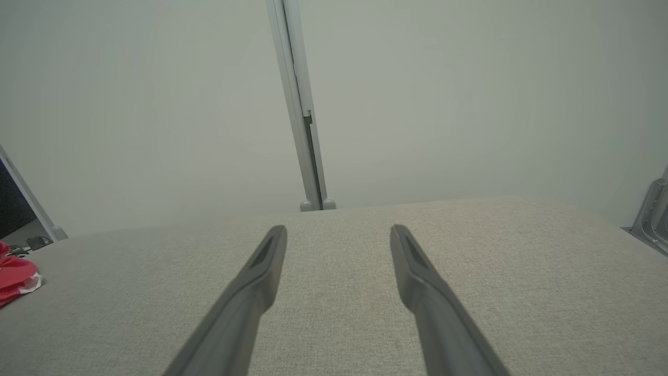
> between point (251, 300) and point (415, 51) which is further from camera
Point (415, 51)
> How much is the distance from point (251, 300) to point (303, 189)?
28.8 in
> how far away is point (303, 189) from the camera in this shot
31.3 in
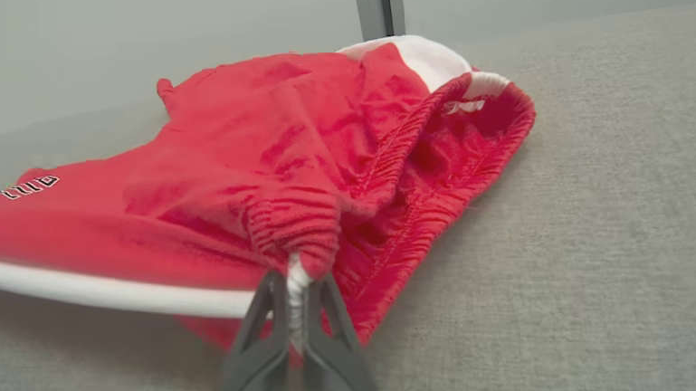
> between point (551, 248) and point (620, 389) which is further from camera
Point (551, 248)
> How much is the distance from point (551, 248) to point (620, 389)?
2.2 in
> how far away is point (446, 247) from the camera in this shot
7.2 in
